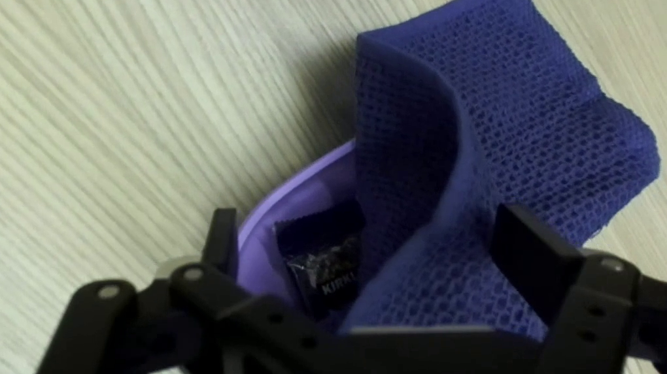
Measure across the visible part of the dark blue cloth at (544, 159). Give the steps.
True size ≈ 14.3 cm
Opposite edges: (356, 150), (658, 166)
Apparent size = √((658 − 356)² + (166 − 150)²) = 302 px
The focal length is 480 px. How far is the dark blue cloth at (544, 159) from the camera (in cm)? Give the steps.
Depth = focal length × true size ÷ apparent size = 480 × 14.3 ÷ 302 = 22.7 cm
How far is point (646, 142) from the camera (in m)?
0.22
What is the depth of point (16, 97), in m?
0.19
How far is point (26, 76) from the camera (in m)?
0.19
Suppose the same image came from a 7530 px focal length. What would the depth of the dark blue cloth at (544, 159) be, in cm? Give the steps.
Depth = focal length × true size ÷ apparent size = 7530 × 14.3 ÷ 302 = 356.6 cm
